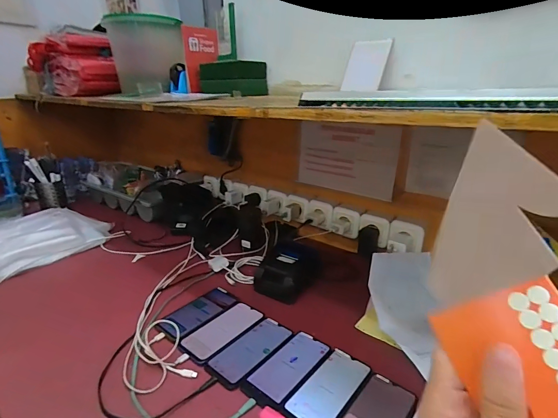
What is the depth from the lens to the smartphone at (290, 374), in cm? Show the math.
Edge pixels: (315, 339), (257, 402)
Actual size across the view ~ 14.6 cm
Apparent size = sqrt((315 - 257)**2 + (402 - 339)**2) = 86 px
Focal length ~ 330 px
Depth = focal length * actual size / apparent size = 330 * 14.6 / 86 = 56.0 cm
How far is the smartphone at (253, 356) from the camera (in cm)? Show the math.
Edge pixels: (218, 378), (277, 322)
Actual size across the view ~ 14.9 cm
Apparent size = sqrt((277 - 218)**2 + (378 - 322)**2) = 81 px
Depth = focal length * actual size / apparent size = 330 * 14.9 / 81 = 60.7 cm
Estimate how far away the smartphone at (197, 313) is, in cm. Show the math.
Edge pixels: (164, 333), (228, 292)
Actual size across the view ~ 16.1 cm
Apparent size = sqrt((228 - 164)**2 + (333 - 292)**2) = 76 px
Depth = focal length * actual size / apparent size = 330 * 16.1 / 76 = 69.9 cm
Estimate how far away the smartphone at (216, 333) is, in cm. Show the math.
Edge pixels: (190, 356), (253, 309)
Actual size across the view ~ 15.6 cm
Apparent size = sqrt((253 - 190)**2 + (356 - 309)**2) = 79 px
Depth = focal length * actual size / apparent size = 330 * 15.6 / 79 = 65.2 cm
